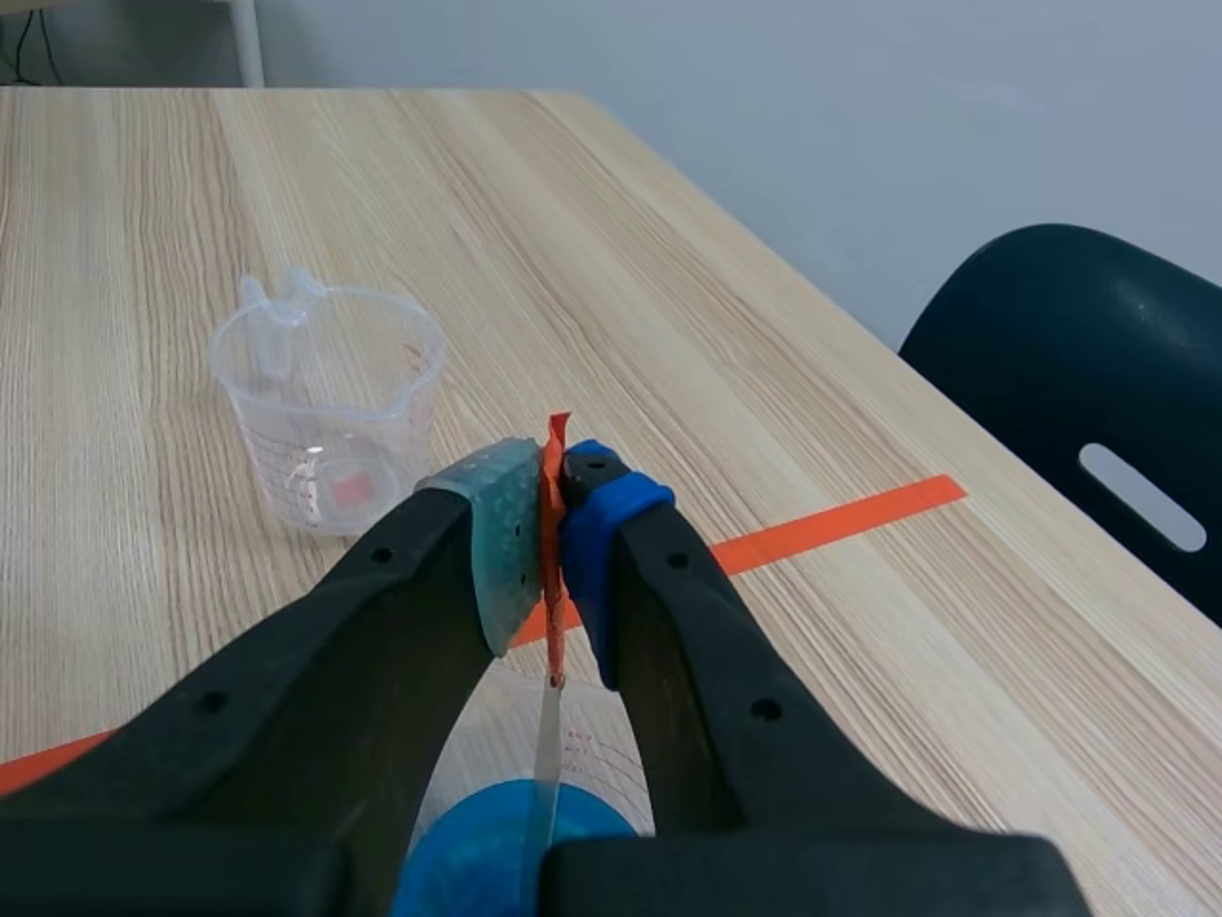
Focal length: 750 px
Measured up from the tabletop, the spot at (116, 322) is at 0.0 cm.
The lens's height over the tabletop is 27.7 cm.
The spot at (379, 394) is 2.8 cm above the tabletop.
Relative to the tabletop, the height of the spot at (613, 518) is 20.5 cm.
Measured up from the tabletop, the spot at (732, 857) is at 23.1 cm.
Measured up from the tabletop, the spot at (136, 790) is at 21.8 cm.
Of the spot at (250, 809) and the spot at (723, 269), the spot at (250, 809) is higher.
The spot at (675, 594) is 21.2 cm above the tabletop.
